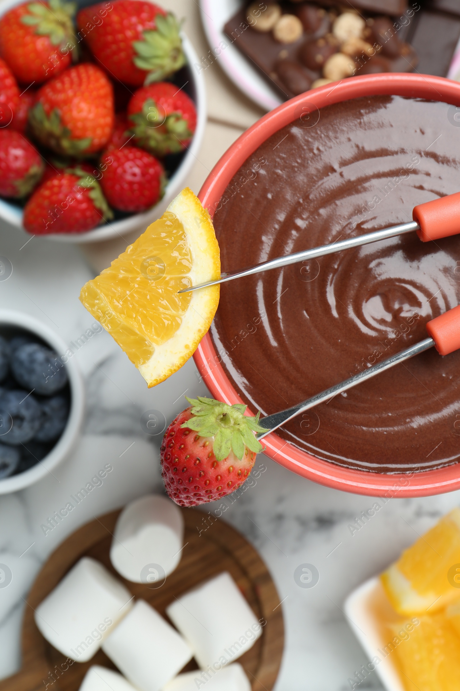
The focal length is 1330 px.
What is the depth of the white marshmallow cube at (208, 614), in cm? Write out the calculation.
Endpoints: (195, 589), (238, 657)
Physical span ≈ 3.6 cm
Apparent span = √((238 - 195)² + (657 - 589)²) = 80 px
Distance from the camera = focal length · physical span / apparent span = 1330 · 3.6 / 80 = 59.9 cm
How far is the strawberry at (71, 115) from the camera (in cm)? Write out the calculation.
Endpoints: (77, 64), (77, 157)
Physical span ≈ 3.8 cm
Apparent span = 157 - 64 = 93 px
Distance from the camera = focal length · physical span / apparent span = 1330 · 3.8 / 93 = 54.3 cm
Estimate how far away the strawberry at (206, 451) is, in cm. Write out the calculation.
Endpoints: (198, 397), (198, 504)
Physical span ≈ 4.0 cm
Apparent span = 504 - 397 = 107 px
Distance from the camera = focal length · physical span / apparent span = 1330 · 4.0 / 107 = 49.7 cm
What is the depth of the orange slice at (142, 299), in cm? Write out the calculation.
Endpoints: (95, 318), (207, 211)
Physical span ≈ 5.9 cm
Apparent span = √((207 - 95)² + (318 - 211)²) = 155 px
Distance from the camera = focal length · physical span / apparent span = 1330 · 5.9 / 155 = 50.6 cm
